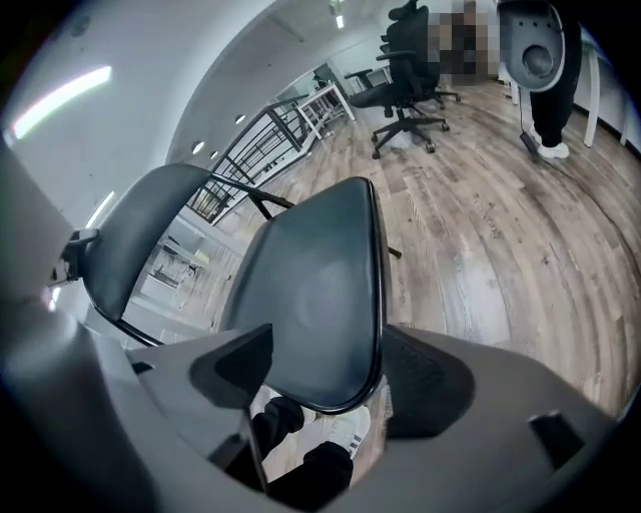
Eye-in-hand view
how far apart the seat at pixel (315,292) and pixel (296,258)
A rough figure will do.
8 centimetres.
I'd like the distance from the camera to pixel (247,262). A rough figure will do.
36 centimetres.
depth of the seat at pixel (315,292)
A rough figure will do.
19 centimetres.
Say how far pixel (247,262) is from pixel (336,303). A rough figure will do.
28 centimetres.
